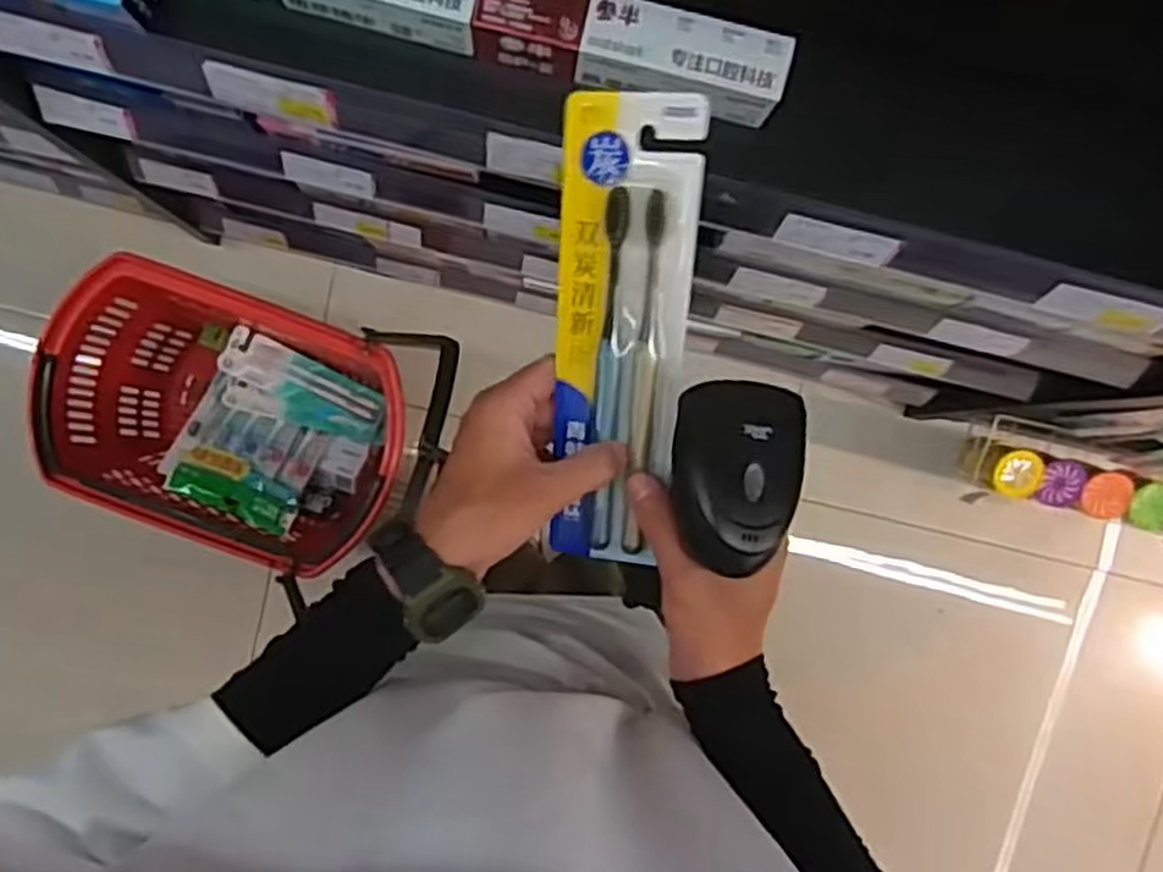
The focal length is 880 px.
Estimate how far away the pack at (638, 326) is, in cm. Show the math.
Opposite edges: (638, 93), (606, 560)
True span ≈ 23.6 cm
Span in pixels = sqrt((638 - 606)^2 + (560 - 93)^2) = 468 px
Depth = focal length * true span / span in pixels = 880 * 23.6 / 468 = 44.4 cm
